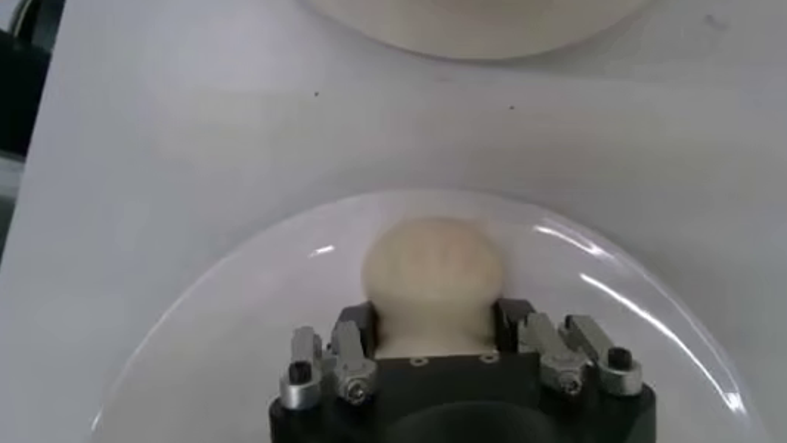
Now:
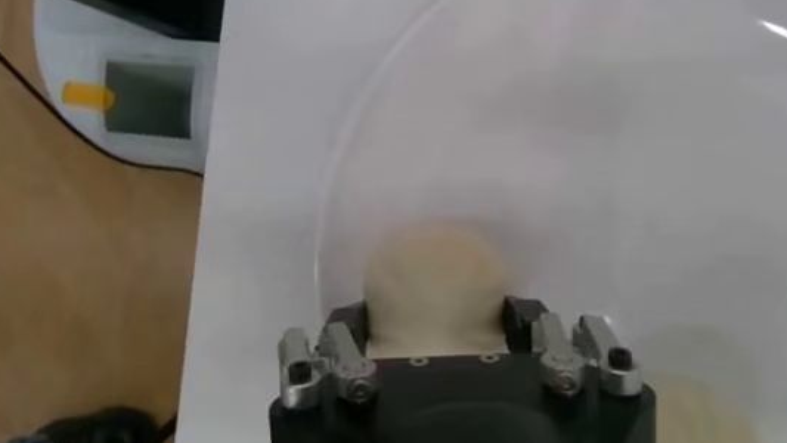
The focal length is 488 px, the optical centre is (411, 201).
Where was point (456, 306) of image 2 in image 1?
moved
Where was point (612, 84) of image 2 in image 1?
hidden
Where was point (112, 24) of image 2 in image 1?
out of view
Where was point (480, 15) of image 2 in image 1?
[256, 270]
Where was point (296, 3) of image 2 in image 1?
[82, 241]
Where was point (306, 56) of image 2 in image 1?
[88, 298]
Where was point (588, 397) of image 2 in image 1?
on the gripper
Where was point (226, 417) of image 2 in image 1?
out of view
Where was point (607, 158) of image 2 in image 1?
hidden
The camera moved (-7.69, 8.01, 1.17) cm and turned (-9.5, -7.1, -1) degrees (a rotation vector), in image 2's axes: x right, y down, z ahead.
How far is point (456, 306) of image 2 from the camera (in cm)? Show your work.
In image 1: it moved, so can't triangulate
Depth by eye ~ 22.4 cm
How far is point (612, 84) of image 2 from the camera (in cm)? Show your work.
In image 1: hidden, so can't triangulate
Depth by eye ~ 23.5 cm
